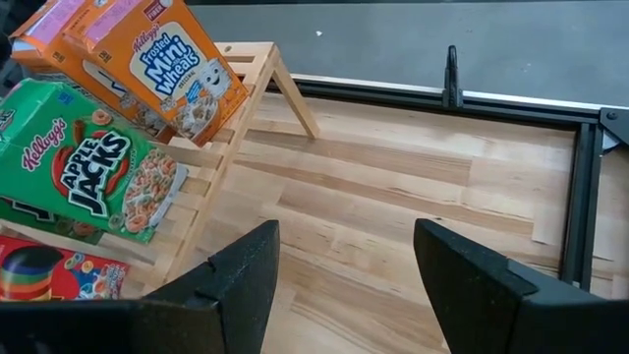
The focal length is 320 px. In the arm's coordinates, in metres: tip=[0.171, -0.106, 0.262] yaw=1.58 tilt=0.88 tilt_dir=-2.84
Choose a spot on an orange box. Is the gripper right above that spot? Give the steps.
Orange box: at (142, 37)
Spot straight below the gripper: (416, 306)
Gap right in the image ≈ -0.141 m
Gap up in the image ≈ 0.150 m
Image right, in the arm's axes = (cos(yaw), sin(yaw)) = (cos(1.58), sin(1.58)) = (-0.009, 1.000)
Image up, in the arm's axes = (-sin(yaw), cos(yaw)) = (-1.000, -0.009)
Move = gap right × image right + gap up × image up = -0.141 × (-0.009, 1.000) + 0.150 × (-1.000, -0.009) = (-0.149, -0.142) m
Goal = tip + move = (0.171, -0.106) + (-0.149, -0.142) = (0.022, -0.248) m
Length of the move = √((-0.149)² + (-0.142)²) = 0.206 m
Lined up (within 0.02 m)? 0.206 ≥ 0.02, so no
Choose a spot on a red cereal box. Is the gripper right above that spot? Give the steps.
Red cereal box: at (46, 273)
Spot straight below the gripper: (416, 306)
Gap right in the image ≈ -0.215 m
Gap up in the image ≈ 0.003 m
Image right, in the arm's axes = (cos(yaw), sin(yaw)) = (cos(1.58), sin(1.58)) = (-0.009, 1.000)
Image up, in the arm's axes = (-sin(yaw), cos(yaw)) = (-1.000, -0.009)
Move = gap right × image right + gap up × image up = -0.215 × (-0.009, 1.000) + 0.003 × (-1.000, -0.009) = (-0.001, -0.215) m
Goal = tip + move = (0.171, -0.106) + (-0.001, -0.215) = (0.170, -0.321) m
Length of the move = √((-0.001)² + (-0.215)²) = 0.215 m
Lined up (within 0.02 m)? 0.215 ≥ 0.02, so no
